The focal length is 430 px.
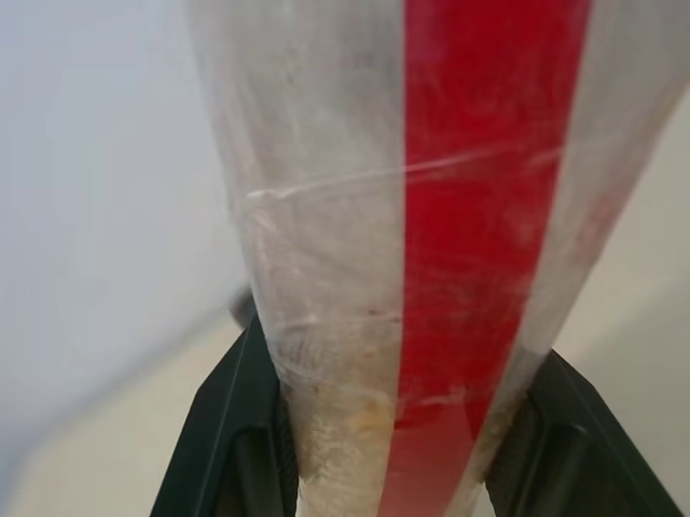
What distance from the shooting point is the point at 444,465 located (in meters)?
0.066

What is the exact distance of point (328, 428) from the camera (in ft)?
0.207

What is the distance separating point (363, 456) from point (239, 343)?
0.027m

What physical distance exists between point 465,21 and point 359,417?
0.195ft

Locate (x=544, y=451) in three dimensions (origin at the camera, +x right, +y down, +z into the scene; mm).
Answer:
(29, 28, 62)

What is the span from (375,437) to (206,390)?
0.026 metres

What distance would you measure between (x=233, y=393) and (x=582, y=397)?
0.174 ft

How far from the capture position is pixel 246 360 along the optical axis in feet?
0.219

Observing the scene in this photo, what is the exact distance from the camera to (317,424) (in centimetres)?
6.4

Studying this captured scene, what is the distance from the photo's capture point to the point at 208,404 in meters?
0.061

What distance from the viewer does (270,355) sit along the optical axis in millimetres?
66

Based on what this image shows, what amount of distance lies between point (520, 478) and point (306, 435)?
33mm

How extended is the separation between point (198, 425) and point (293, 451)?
17mm

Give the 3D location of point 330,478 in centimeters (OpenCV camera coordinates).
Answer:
(-0.3, 3.6, 6.9)

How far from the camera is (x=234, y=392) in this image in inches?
2.44

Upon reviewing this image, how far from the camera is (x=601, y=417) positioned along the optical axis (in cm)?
6.4

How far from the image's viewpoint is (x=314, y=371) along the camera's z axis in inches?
2.40

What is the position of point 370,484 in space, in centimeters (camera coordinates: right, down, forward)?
(0.4, 3.6, 6.8)
